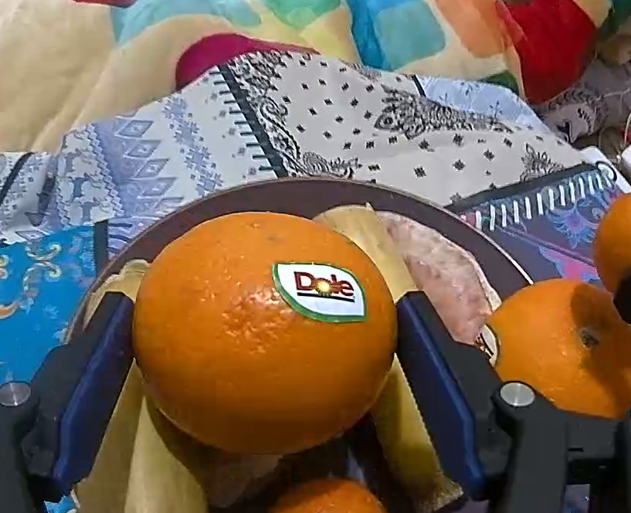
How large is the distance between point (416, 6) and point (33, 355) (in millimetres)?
508

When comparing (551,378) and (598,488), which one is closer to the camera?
(598,488)

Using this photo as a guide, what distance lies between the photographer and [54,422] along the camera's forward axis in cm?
6.8

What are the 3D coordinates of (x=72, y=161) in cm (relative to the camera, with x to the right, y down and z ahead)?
(-17.4, -6.4, 30.3)

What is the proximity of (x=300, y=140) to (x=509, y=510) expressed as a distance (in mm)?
293

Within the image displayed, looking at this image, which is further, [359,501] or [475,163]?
[475,163]

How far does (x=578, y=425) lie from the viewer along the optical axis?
7.5cm

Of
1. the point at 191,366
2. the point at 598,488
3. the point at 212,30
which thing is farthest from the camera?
the point at 212,30

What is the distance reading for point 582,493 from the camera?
0.512ft

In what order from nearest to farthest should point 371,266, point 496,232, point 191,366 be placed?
point 191,366 → point 371,266 → point 496,232

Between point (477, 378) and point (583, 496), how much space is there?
0.433ft

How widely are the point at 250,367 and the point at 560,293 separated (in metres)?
0.102

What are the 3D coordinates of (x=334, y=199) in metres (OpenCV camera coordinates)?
(0.009, -0.026, 0.219)

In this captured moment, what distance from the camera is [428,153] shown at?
267mm

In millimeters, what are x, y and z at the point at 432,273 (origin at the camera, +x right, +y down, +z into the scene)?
(46, 8, 185)

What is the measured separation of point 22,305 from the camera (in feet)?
0.592

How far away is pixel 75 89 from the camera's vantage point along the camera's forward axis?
0.346m

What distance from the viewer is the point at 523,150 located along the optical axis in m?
0.270

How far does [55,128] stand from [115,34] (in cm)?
12.4

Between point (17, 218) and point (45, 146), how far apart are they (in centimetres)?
6.4

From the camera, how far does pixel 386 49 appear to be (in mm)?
460

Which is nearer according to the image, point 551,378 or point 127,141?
point 551,378

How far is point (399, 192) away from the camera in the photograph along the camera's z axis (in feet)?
0.726
